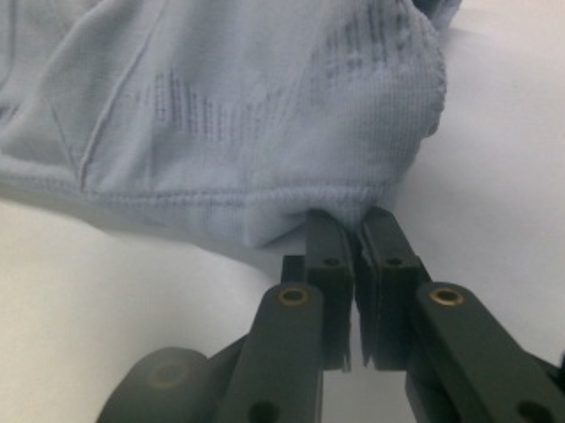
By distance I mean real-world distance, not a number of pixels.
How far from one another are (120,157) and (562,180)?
18.3 cm

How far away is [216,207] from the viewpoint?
0.138 m

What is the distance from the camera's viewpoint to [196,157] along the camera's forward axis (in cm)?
14.4

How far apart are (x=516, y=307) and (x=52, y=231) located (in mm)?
195

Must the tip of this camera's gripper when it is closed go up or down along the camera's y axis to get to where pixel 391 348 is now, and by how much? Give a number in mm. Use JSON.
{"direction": "down", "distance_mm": 21}

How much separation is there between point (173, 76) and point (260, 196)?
0.058 m

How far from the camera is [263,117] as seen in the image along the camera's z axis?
0.114 m

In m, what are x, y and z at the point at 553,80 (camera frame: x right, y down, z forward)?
(0.146, -0.071, 0.195)

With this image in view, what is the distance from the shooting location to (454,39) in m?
0.232

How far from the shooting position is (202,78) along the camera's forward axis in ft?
0.447

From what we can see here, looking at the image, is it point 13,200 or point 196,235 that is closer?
point 196,235

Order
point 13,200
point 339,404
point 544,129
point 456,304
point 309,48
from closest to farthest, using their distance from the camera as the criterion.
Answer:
point 456,304
point 309,48
point 339,404
point 544,129
point 13,200

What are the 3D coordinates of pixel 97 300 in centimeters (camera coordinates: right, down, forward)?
(-7.2, 3.5, 15.5)

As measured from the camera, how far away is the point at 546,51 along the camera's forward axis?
0.211 m

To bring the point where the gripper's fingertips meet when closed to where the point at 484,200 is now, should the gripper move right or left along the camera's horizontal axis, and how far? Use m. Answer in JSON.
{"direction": "right", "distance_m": 0.068}

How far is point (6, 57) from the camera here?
190mm

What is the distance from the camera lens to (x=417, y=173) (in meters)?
0.170

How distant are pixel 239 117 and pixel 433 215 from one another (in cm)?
8.8

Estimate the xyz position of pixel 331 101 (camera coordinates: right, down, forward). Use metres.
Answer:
(0.011, -0.026, 0.089)

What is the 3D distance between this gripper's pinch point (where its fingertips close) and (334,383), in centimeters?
5.0

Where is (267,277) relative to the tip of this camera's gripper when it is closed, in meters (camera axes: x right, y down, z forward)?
(-0.023, 0.018, 0.034)

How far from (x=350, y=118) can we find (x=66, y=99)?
124 mm

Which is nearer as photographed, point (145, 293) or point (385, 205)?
point (385, 205)

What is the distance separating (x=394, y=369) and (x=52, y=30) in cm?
19.7

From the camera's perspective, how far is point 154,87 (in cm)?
14.1

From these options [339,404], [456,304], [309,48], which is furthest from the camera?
[339,404]

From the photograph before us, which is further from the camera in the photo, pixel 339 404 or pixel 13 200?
pixel 13 200
